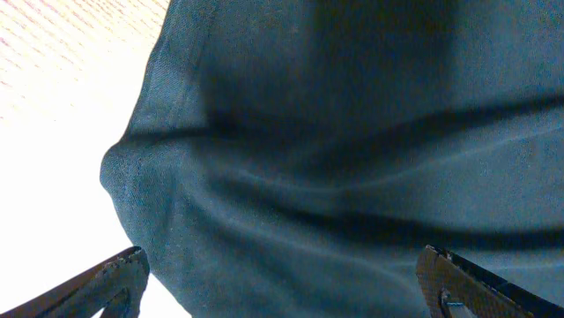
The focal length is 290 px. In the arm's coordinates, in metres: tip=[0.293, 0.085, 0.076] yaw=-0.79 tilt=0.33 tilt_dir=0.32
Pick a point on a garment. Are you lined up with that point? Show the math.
Garment: at (341, 140)
Going straight down, the gripper lands at: (261, 190)
Offset right in the picture ≈ 0.051 m
Offset up in the picture ≈ 0.031 m
Picture right, in the arm's axes = (cos(yaw), sin(yaw)) = (cos(-0.79), sin(-0.79)) = (0.704, -0.710)
Picture up, in the arm's axes = (-sin(yaw), cos(yaw)) = (0.710, 0.704)
Move = offset right × picture right + offset up × picture up = 0.051 × (0.704, -0.710) + 0.031 × (0.710, 0.704) = (0.058, -0.014) m
Goal = tip + move = (0.293, 0.085) + (0.058, -0.014) = (0.351, 0.071) m
Length of the move = √(0.058² + (-0.014)²) = 0.060 m
Lined up (within 0.02 m)? 0.060 ≥ 0.02, so no
